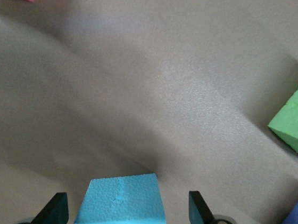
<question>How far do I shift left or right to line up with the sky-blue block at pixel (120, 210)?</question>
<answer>left by 0.004 m</answer>
